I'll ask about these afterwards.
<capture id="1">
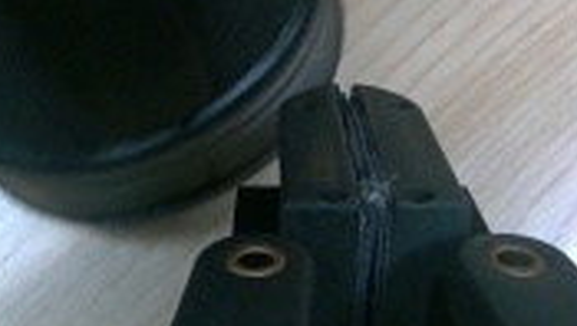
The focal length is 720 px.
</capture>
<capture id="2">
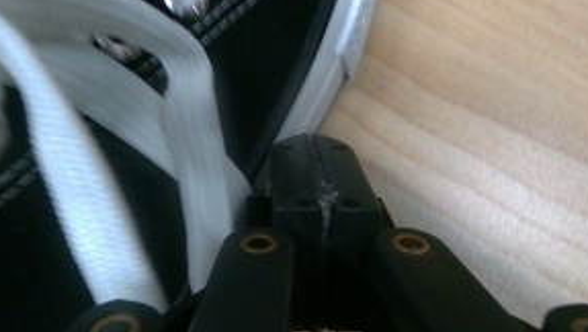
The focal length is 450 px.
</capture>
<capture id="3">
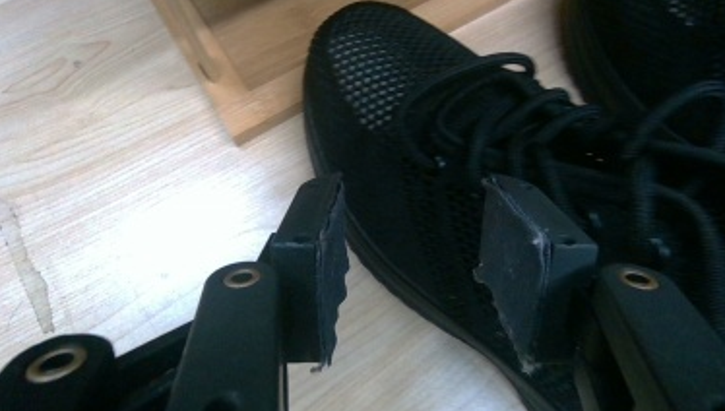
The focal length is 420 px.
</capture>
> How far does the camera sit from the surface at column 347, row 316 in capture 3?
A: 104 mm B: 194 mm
B
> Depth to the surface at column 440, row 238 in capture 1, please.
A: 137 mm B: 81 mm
B
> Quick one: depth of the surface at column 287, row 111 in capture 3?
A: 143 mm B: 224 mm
B
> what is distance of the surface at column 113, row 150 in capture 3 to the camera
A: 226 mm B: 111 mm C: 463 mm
A
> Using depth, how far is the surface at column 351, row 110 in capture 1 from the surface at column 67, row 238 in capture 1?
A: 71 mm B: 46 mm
A
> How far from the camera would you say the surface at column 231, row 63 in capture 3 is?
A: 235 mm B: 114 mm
A
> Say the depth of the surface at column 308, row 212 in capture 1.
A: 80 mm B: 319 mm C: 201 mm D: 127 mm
A
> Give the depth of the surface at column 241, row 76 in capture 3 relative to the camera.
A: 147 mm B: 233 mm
B
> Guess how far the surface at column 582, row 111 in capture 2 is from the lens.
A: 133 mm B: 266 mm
A
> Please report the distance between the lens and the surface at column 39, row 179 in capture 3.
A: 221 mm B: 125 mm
A
